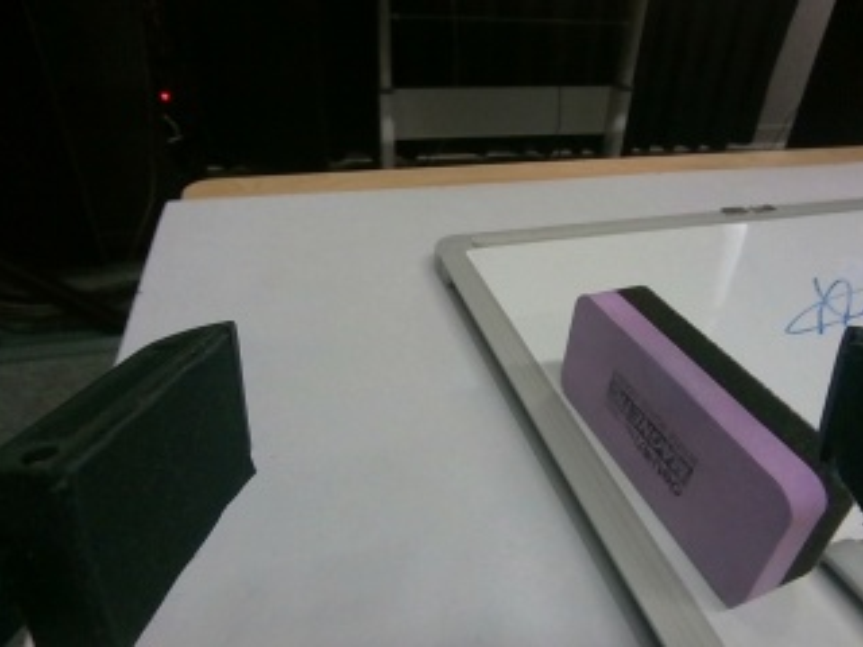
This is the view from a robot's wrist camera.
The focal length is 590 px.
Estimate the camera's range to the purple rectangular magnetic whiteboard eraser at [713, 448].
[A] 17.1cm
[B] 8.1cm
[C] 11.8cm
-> A
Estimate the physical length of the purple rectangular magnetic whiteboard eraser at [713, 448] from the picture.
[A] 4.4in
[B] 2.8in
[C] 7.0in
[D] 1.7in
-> A
